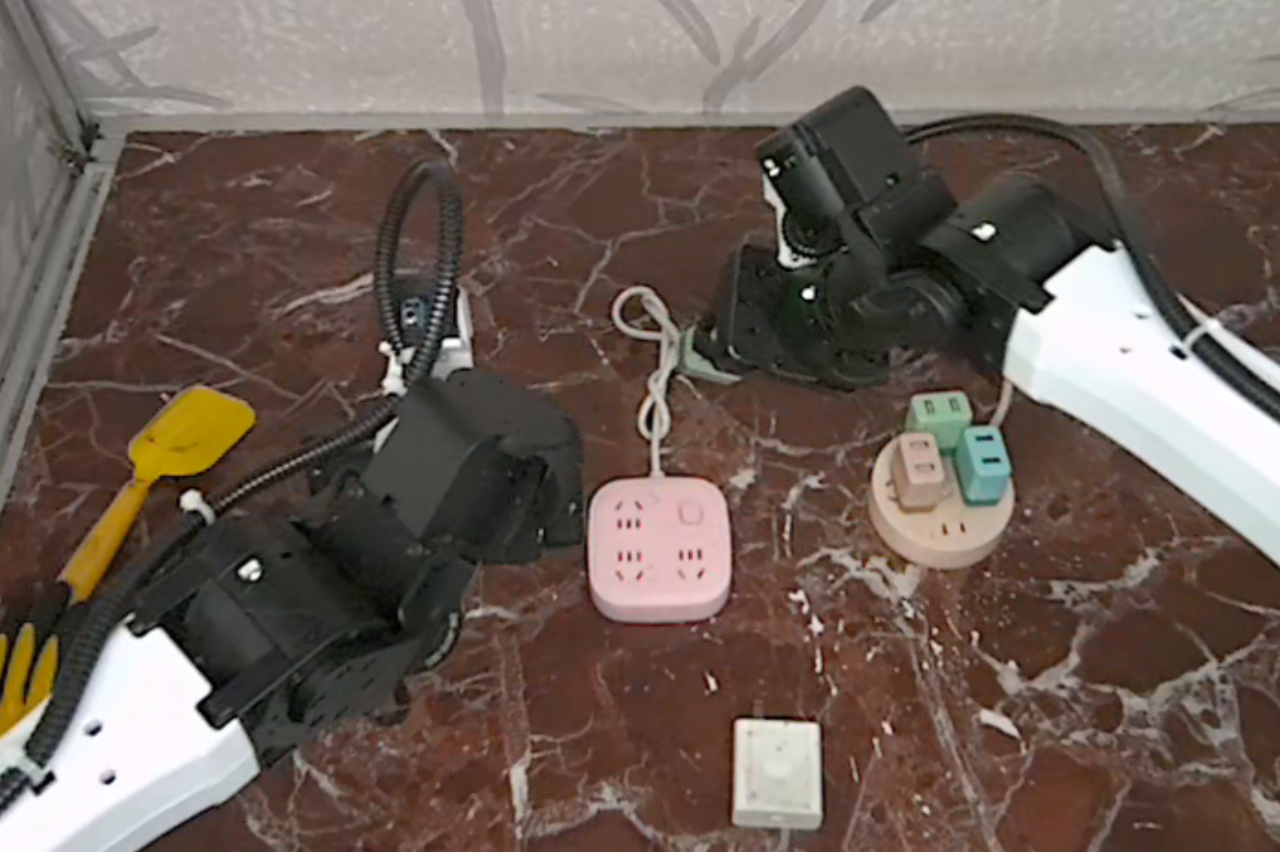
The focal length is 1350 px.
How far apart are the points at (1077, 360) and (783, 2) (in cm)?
68.9
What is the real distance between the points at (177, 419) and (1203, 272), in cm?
84.4
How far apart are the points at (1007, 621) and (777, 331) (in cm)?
35.0
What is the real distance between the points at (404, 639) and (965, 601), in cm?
53.6
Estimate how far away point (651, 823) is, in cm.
85.1
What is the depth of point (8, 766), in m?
0.45
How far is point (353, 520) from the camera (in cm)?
54.7
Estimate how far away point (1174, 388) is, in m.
0.53
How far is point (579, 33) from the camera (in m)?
1.21
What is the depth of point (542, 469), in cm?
56.0
